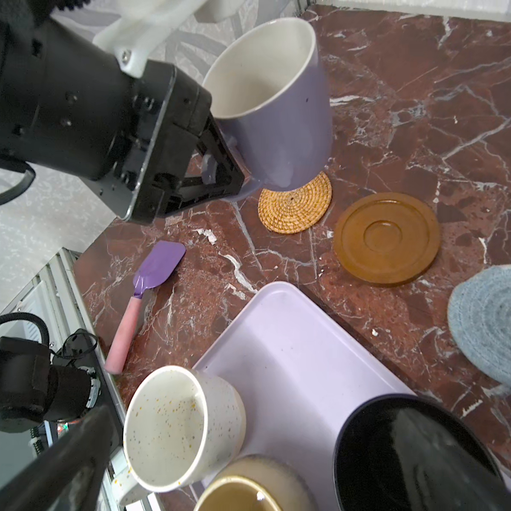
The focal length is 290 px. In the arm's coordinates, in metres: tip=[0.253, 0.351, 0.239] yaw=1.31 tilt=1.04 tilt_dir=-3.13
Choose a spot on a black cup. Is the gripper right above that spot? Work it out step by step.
Black cup: at (368, 480)
Where the gripper would land: (346, 427)
Gap right in the image ≈ 0.015 m
Gap up in the image ≈ -0.035 m
Image right, in the arm's axes = (cos(yaw), sin(yaw)) = (cos(1.31), sin(1.31)) = (0.258, 0.966)
Image up, in the arm's axes = (-sin(yaw), cos(yaw)) = (-0.966, 0.258)
Move = gap right × image right + gap up × image up = 0.015 × (0.258, 0.966) + (-0.035) × (-0.966, 0.258) = (0.038, 0.005) m
Target = tip + move = (0.253, 0.351) + (0.038, 0.005) = (0.291, 0.356) m
Distance to move = √(0.038² + 0.005²) = 0.038 m
Lined up (within 0.02 m)? 0.038 ≥ 0.02, so no
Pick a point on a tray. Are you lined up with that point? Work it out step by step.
Tray: at (300, 371)
Where the gripper would land: (346, 427)
Gap right in the image ≈ -0.039 m
Gap up in the image ≈ 0.051 m
Image right, in the arm's axes = (cos(yaw), sin(yaw)) = (cos(1.31), sin(1.31)) = (0.258, 0.966)
Image up, in the arm's axes = (-sin(yaw), cos(yaw)) = (-0.966, 0.258)
Move = gap right × image right + gap up × image up = -0.039 × (0.258, 0.966) + 0.051 × (-0.966, 0.258) = (-0.059, -0.025) m
Target = tip + move = (0.253, 0.351) + (-0.059, -0.025) = (0.194, 0.326) m
Distance to move = √((-0.059)² + (-0.025)²) = 0.064 m
Lined up (within 0.02 m)? 0.064 ≥ 0.02, so no
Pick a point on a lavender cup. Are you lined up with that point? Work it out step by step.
Lavender cup: at (266, 78)
Where the gripper would land: (346, 427)
Gap right in the image ≈ 0.003 m
Gap up in the image ≈ 0.239 m
Image right, in the arm's axes = (cos(yaw), sin(yaw)) = (cos(1.31), sin(1.31)) = (0.258, 0.966)
Image up, in the arm's axes = (-sin(yaw), cos(yaw)) = (-0.966, 0.258)
Move = gap right × image right + gap up × image up = 0.003 × (0.258, 0.966) + 0.239 × (-0.966, 0.258) = (-0.230, 0.065) m
Target = tip + move = (0.253, 0.351) + (-0.230, 0.065) = (0.023, 0.416) m
Distance to move = √((-0.230)² + 0.065²) = 0.239 m
Lined up (within 0.02 m)? 0.239 ≥ 0.02, so no
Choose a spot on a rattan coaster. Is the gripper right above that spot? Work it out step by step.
Rattan coaster: at (291, 210)
Where the gripper would land: (346, 427)
Gap right in the image ≈ -0.030 m
Gap up in the image ≈ 0.247 m
Image right, in the arm's axes = (cos(yaw), sin(yaw)) = (cos(1.31), sin(1.31)) = (0.258, 0.966)
Image up, in the arm's axes = (-sin(yaw), cos(yaw)) = (-0.966, 0.258)
Move = gap right × image right + gap up × image up = -0.030 × (0.258, 0.966) + 0.247 × (-0.966, 0.258) = (-0.246, 0.035) m
Target = tip + move = (0.253, 0.351) + (-0.246, 0.035) = (0.007, 0.386) m
Distance to move = √((-0.246)² + 0.035²) = 0.248 m
Lined up (within 0.02 m)? 0.248 ≥ 0.02, so no
